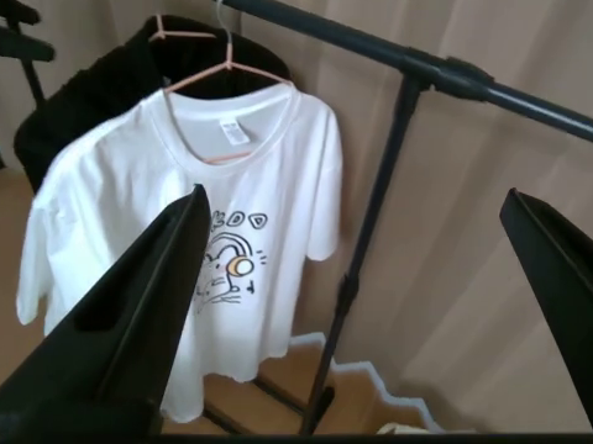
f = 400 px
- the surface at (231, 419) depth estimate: 1.208 m
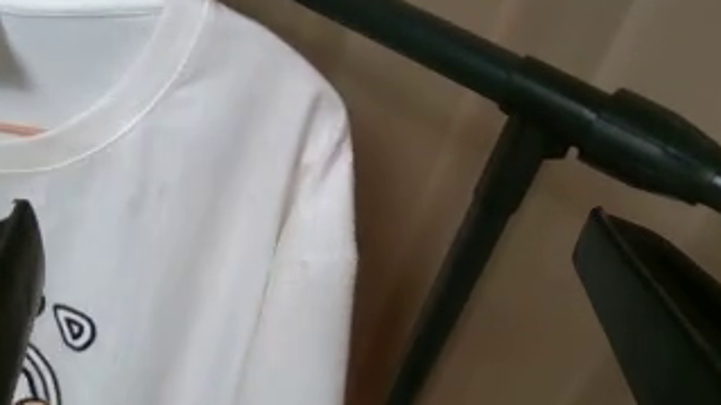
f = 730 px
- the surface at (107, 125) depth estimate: 0.405 m
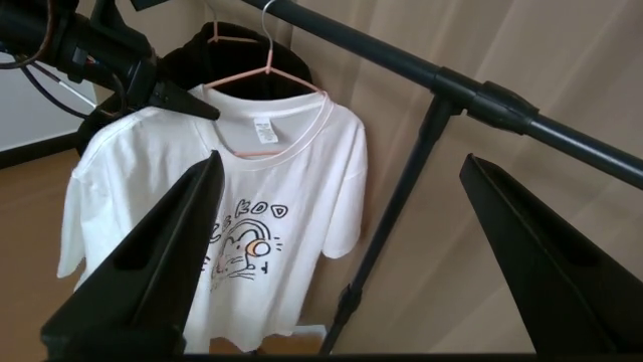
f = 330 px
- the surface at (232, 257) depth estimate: 0.647 m
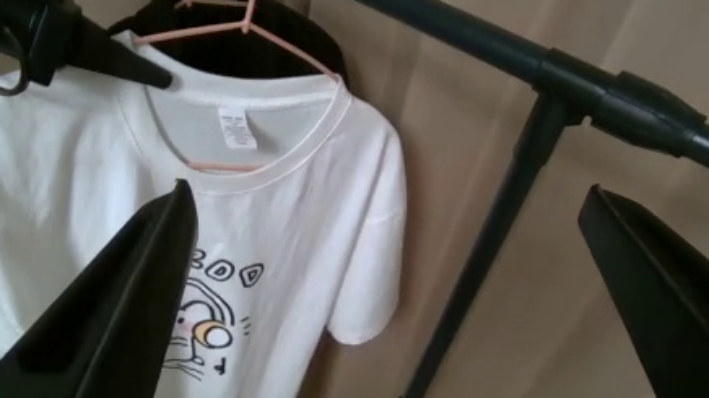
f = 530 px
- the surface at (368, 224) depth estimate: 0.634 m
